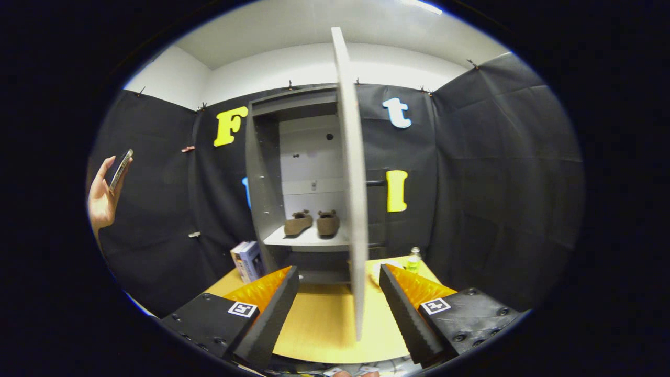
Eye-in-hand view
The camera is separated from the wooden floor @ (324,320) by 46.2 cm.
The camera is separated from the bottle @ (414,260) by 64.3 cm.
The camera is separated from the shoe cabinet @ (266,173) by 66.5 cm.
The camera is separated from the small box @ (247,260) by 62.4 cm.
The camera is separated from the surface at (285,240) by 57.9 cm.
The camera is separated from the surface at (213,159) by 89.9 cm.
